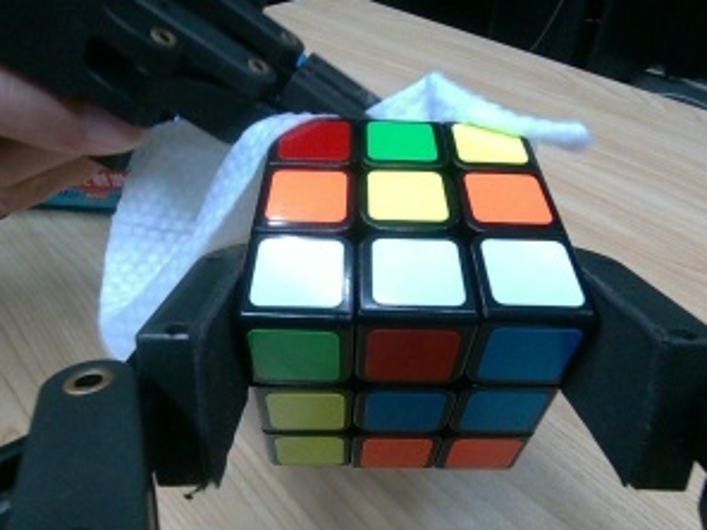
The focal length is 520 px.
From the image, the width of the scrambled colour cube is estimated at 5 centimetres.
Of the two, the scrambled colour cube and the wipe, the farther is the wipe.
